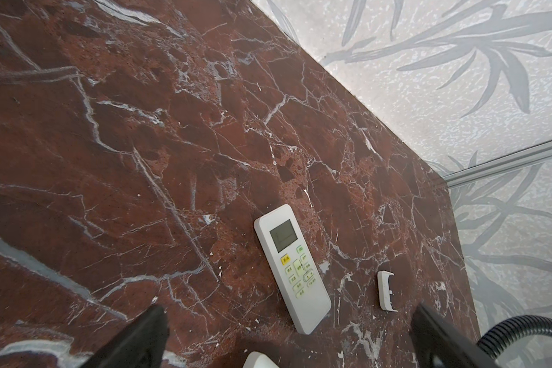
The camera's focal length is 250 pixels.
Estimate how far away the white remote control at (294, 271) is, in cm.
27.1
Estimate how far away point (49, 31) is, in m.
0.216
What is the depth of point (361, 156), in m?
0.502
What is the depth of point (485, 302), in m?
0.666
